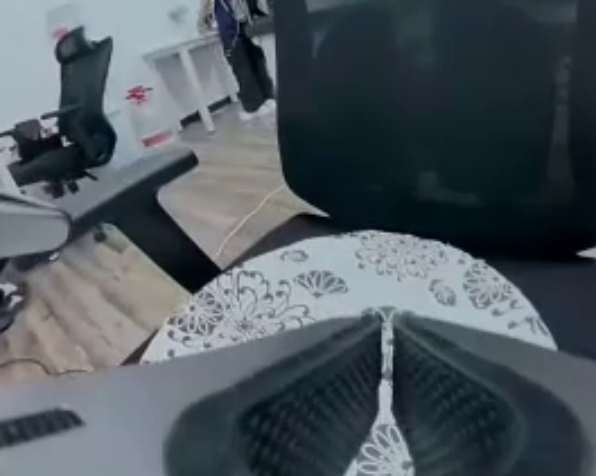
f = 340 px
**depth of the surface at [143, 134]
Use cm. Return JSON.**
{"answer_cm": 198.9}

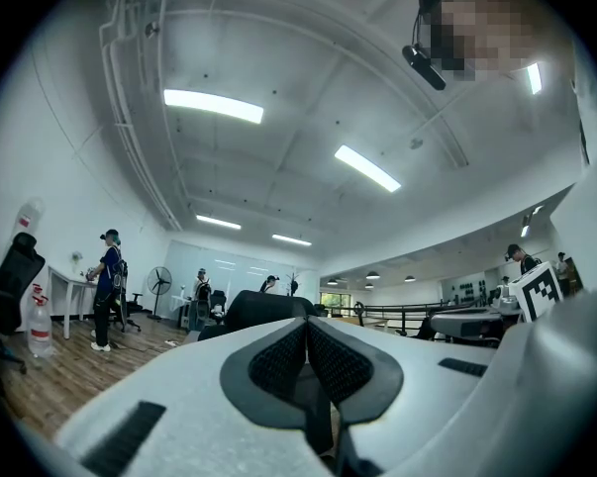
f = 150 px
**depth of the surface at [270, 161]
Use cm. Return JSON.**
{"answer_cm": 258.9}

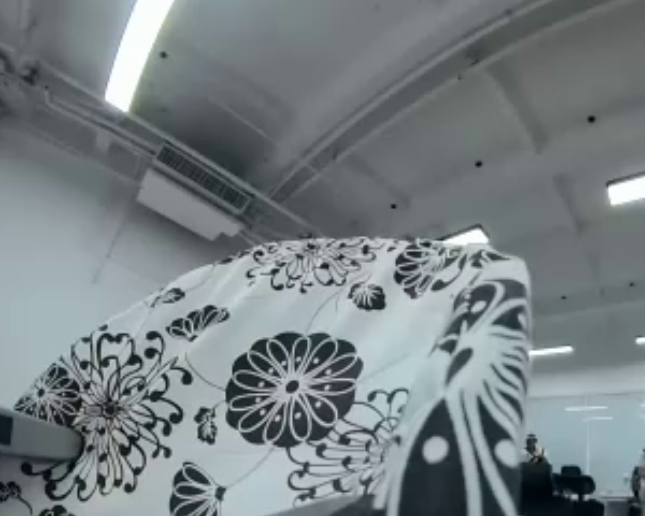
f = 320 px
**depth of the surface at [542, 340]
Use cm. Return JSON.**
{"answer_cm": 354.9}

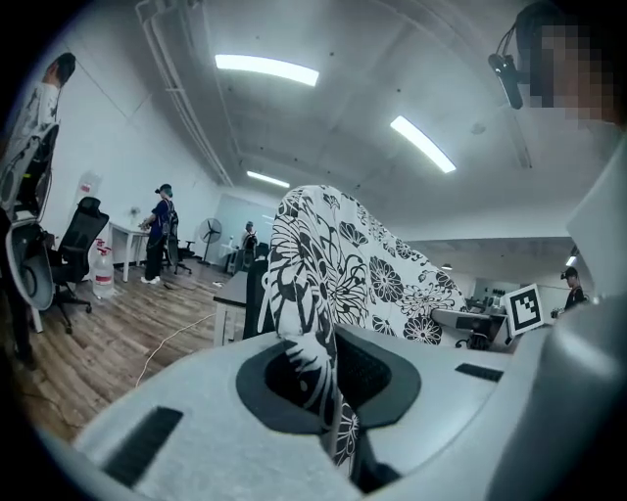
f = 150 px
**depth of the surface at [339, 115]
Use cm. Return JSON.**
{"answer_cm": 192.2}

